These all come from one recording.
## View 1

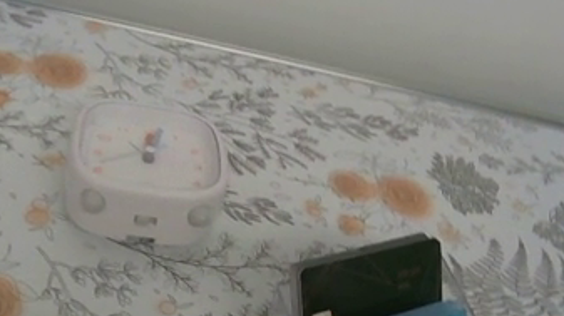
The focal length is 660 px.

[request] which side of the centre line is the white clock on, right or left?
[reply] left
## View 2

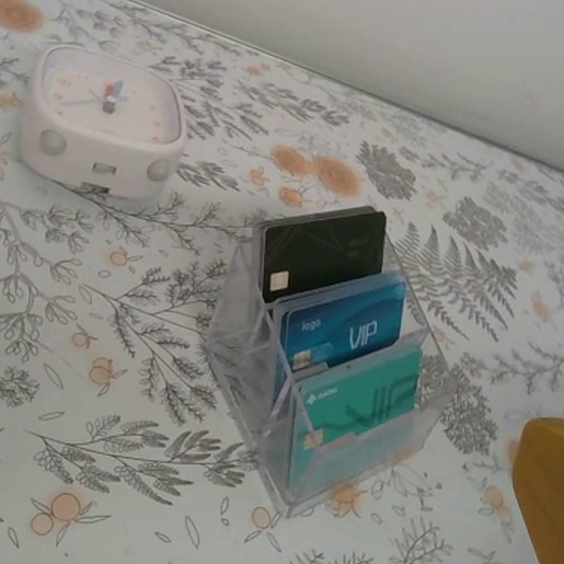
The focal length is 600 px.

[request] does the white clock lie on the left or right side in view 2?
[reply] left
